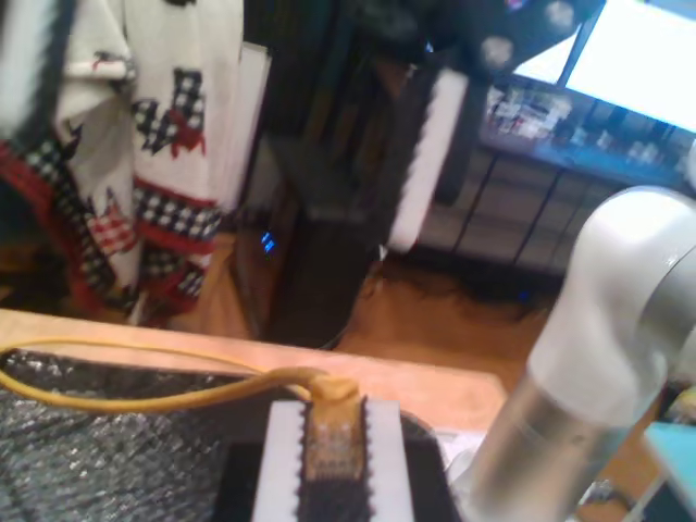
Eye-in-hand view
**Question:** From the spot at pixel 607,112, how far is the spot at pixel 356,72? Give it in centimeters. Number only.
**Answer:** 87

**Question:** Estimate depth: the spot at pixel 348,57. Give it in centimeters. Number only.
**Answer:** 235

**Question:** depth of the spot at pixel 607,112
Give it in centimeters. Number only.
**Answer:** 227

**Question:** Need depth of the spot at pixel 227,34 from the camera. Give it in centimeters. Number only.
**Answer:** 105

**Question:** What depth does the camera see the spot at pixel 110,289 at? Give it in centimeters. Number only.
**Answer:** 123

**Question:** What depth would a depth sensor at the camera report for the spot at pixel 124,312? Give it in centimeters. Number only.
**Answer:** 130

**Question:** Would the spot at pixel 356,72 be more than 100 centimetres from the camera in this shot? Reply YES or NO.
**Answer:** YES

